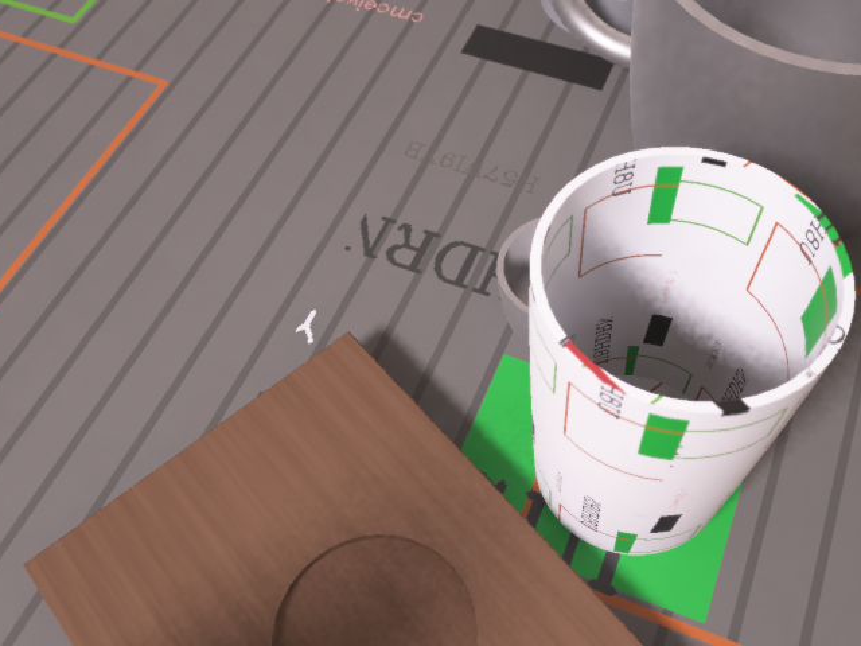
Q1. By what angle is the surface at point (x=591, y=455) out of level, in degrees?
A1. 88 degrees

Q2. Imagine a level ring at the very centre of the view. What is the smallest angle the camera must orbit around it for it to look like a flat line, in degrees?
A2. 58 degrees

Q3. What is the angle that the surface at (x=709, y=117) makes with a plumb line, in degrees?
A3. 3 degrees

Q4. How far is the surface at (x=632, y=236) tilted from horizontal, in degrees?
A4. 88 degrees

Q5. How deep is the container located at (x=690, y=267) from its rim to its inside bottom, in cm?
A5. 8.7 cm

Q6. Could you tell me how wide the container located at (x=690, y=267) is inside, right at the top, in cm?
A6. 5.5 cm

